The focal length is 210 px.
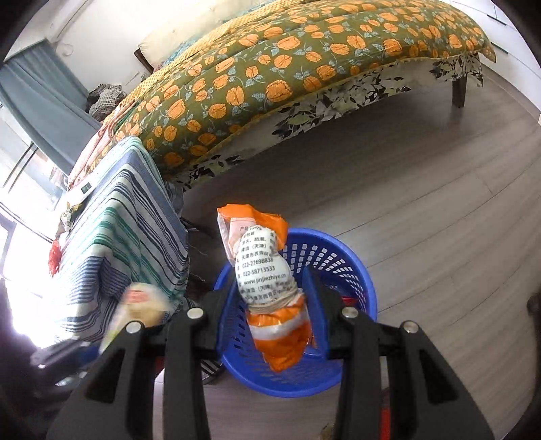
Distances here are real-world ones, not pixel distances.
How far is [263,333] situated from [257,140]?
0.55 meters

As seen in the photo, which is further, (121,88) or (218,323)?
(121,88)

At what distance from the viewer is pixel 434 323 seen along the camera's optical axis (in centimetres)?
33.5

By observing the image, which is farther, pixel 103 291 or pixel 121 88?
pixel 121 88

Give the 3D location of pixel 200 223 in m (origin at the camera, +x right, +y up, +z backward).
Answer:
(-0.283, 0.001, -0.804)

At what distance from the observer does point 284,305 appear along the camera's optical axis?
0.315 ft

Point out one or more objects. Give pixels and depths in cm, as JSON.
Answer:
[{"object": "bed", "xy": [271, 68], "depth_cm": 34.1}]

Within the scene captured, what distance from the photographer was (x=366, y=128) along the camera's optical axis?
0.67 meters

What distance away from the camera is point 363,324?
66mm

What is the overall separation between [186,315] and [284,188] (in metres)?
0.65

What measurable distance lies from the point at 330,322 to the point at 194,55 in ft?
3.35

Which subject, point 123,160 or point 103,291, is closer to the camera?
point 103,291

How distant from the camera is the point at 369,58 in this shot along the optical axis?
0.30m

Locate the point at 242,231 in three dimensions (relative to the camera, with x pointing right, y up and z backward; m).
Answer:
(-0.017, -0.004, -0.124)

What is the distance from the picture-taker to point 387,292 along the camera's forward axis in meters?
0.43

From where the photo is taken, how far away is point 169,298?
12.39 inches

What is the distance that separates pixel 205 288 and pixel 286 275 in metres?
0.51

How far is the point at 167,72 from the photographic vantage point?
2.406 feet
